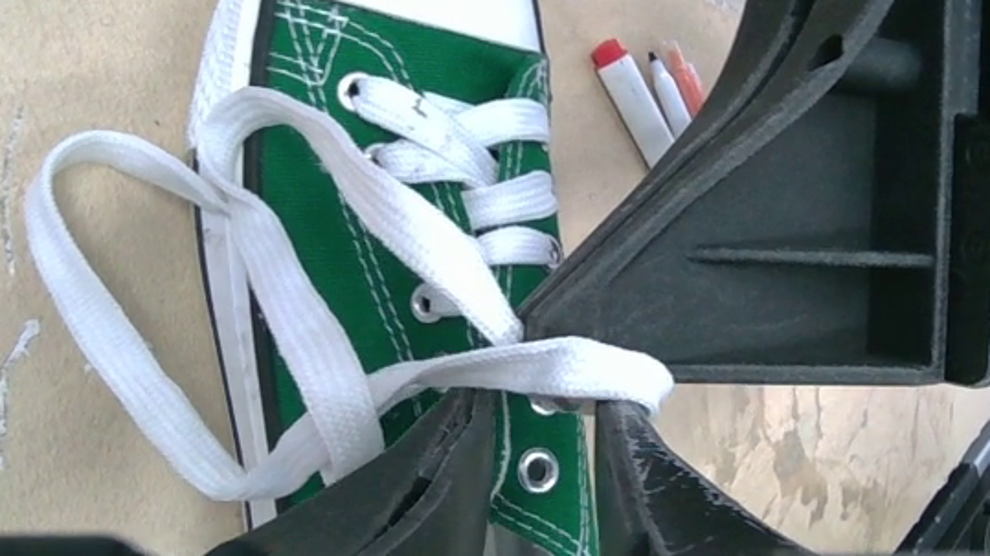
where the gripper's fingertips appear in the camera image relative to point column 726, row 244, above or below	below
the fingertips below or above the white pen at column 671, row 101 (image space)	below
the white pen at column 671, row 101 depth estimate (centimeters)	30
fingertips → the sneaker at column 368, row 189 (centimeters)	5
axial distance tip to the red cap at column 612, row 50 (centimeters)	17
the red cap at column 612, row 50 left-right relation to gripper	right
